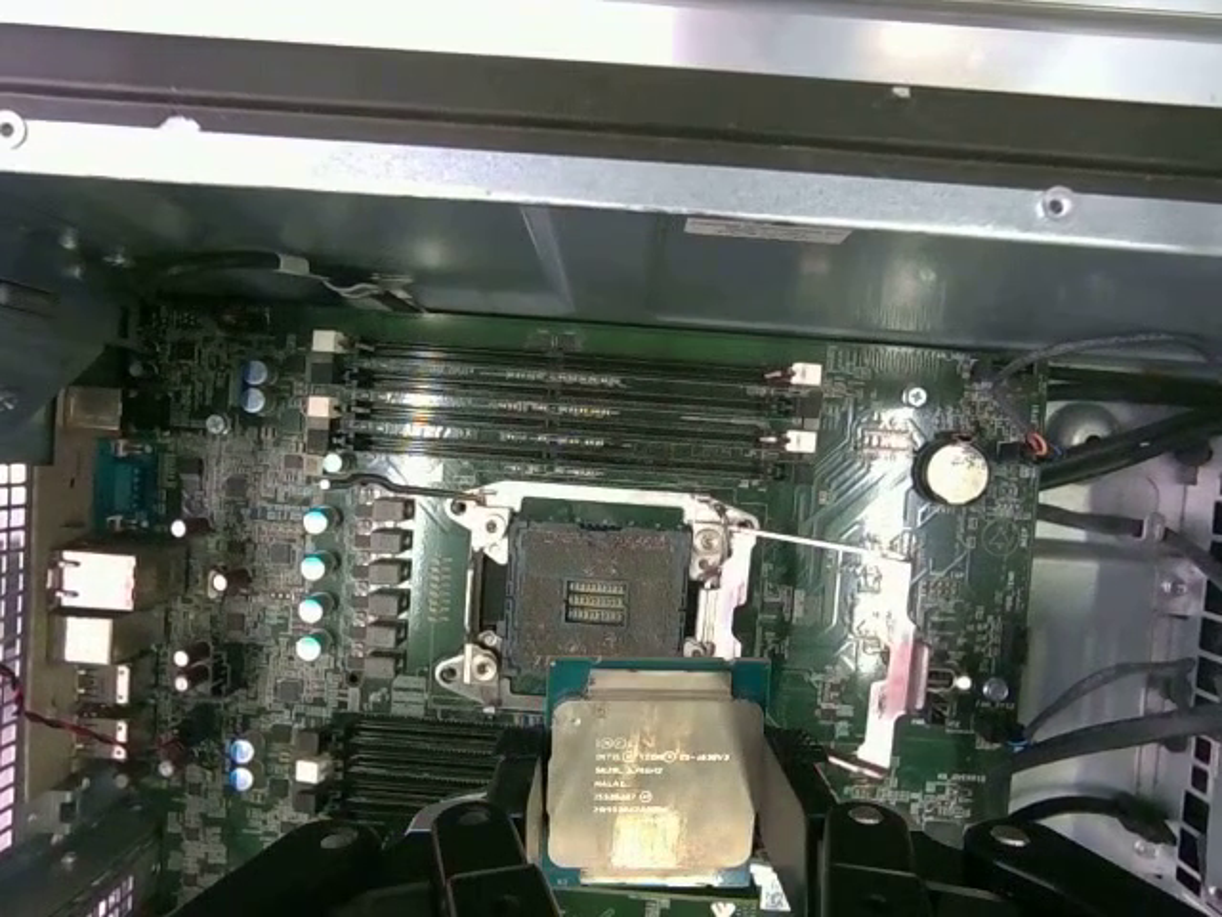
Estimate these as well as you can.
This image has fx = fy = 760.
The physical width of the coin battery at pixel column 949, row 469 comes out to 0.024 meters.
The coin battery at pixel column 949, row 469 sits 0.244 meters from the camera.
